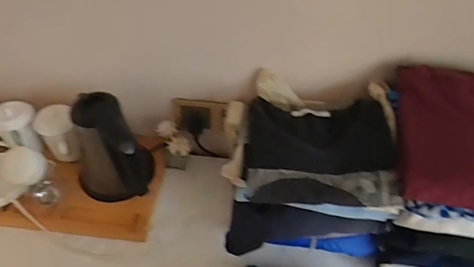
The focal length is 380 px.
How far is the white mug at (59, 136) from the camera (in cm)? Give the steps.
Edge pixels: (50, 104), (64, 162)
Real size ≈ 11.5 cm
Size in the image = √((64 - 50)² + (162 - 104)²) = 60 px
Distance from the camera = focal length × real size / size in the image = 380 × 11.5 / 60 = 72.8 cm
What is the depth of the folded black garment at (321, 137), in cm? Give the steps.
Edge pixels: (245, 148), (395, 149)
Real size ≈ 23.6 cm
Size in the image = √((395 - 245)² + (149 - 148)²) = 150 px
Distance from the camera = focal length × real size / size in the image = 380 × 23.6 / 150 = 59.8 cm
